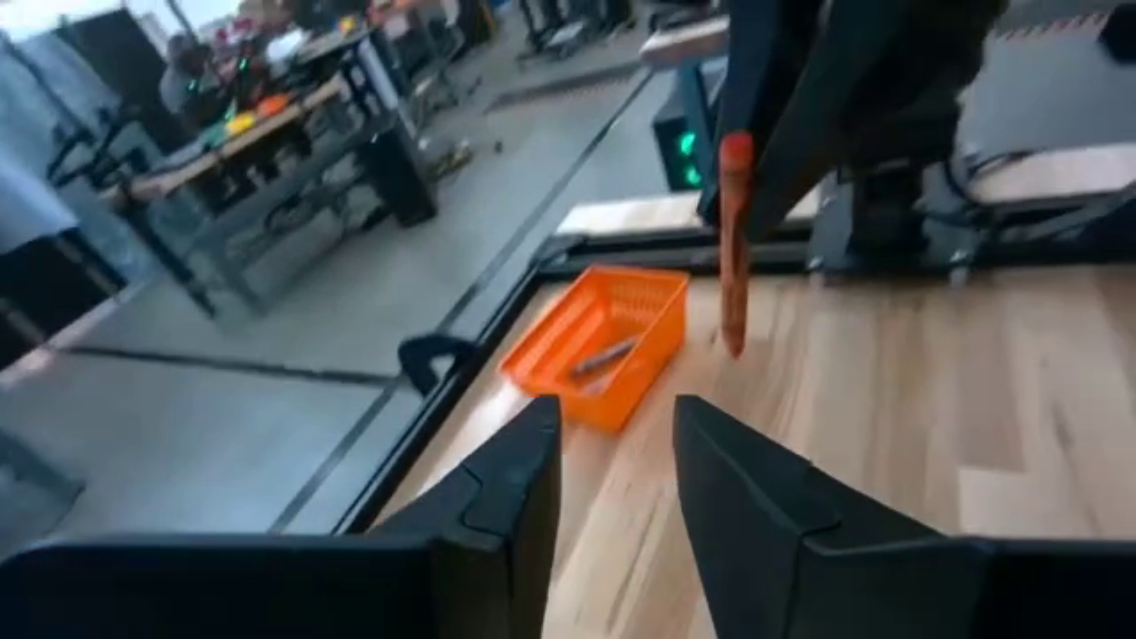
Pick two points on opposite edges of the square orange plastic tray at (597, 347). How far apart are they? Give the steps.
Physical size ≈ 12.2 cm
Opposite edges: (557, 299), (662, 375)
Size in pixels = √((662 − 557)² + (375 − 299)²) = 130 px
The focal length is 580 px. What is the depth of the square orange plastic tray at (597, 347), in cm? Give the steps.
Depth = focal length × physical size / size in pixels = 580 × 12.2 / 130 = 54.4 cm
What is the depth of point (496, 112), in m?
5.03
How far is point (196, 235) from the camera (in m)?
3.10
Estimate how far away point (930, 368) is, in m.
0.41
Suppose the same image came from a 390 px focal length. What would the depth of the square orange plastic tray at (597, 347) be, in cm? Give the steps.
Depth = focal length × physical size / size in pixels = 390 × 12.2 / 130 = 36.6 cm
